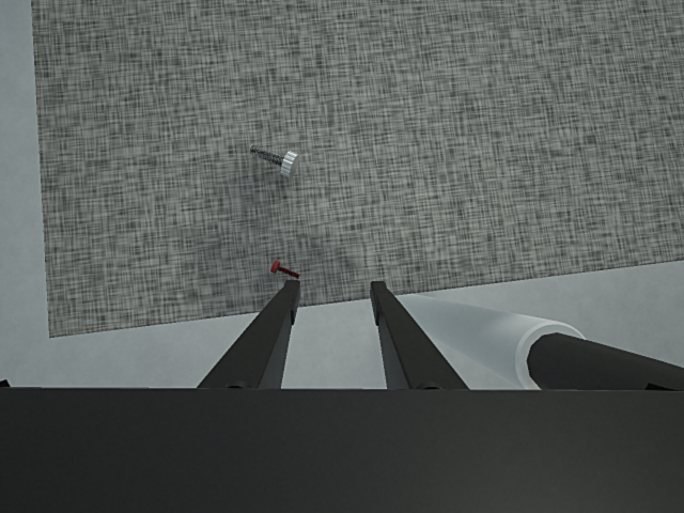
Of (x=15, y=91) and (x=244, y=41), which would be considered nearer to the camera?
(x=244, y=41)

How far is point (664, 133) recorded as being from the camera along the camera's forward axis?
0.38m

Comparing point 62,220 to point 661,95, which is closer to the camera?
point 62,220

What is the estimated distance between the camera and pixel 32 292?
3.374 ft

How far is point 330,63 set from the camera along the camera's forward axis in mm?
372

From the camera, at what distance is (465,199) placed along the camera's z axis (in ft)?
1.20

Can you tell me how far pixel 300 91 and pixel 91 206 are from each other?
10.94 inches

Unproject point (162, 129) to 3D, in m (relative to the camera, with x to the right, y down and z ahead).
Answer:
(-0.211, -0.149, 0.359)

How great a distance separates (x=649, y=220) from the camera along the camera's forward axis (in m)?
0.37

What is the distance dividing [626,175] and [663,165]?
0.05 metres

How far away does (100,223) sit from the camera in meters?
0.35

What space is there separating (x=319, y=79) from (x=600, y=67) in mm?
355

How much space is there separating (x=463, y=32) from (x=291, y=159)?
0.28 metres

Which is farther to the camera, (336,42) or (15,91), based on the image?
(15,91)

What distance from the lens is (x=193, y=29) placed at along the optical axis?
0.37 metres

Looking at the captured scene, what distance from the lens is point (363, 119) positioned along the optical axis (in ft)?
1.21

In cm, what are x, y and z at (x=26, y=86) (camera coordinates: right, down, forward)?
(-111.6, -60.2, 107.7)
